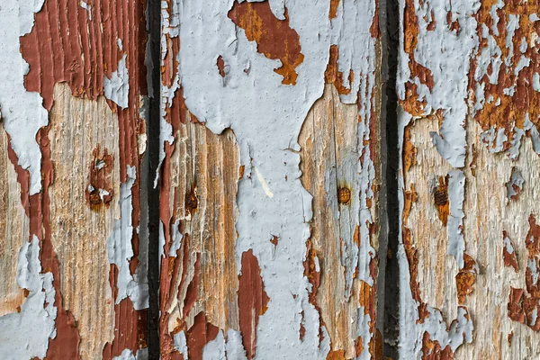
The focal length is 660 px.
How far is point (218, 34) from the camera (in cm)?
33.0
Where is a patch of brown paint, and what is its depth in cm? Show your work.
Pixel: (99, 179)
Edge pixels: (96, 209), (98, 145)
Size in pixels = √((98 - 96)² + (209 - 145)²) = 64 px
Physical size ≈ 3.2 cm
Distance from the camera = focal length × physical size / size in pixels = 660 × 3.2 / 64 = 33.0 cm
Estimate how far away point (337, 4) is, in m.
0.329
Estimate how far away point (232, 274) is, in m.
0.329
